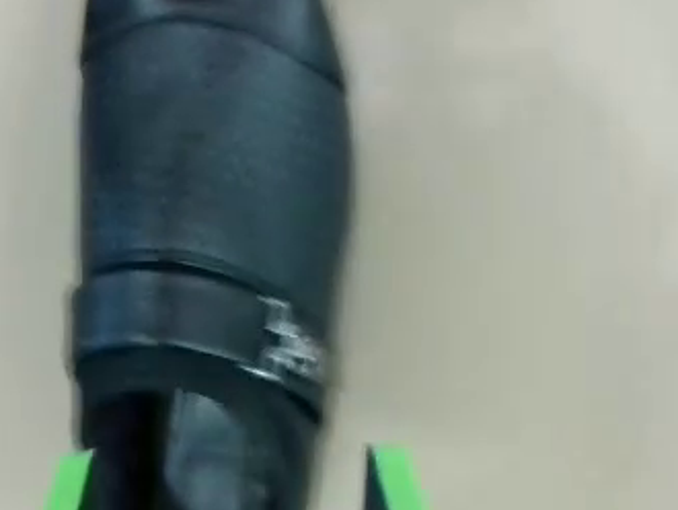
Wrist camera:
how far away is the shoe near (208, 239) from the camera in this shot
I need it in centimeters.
20.8
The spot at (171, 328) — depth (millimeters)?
194
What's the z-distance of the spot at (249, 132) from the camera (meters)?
0.219
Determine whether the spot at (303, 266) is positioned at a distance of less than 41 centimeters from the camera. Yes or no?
yes
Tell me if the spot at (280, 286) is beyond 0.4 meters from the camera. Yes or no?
no
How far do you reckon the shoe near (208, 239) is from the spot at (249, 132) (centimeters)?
3.6
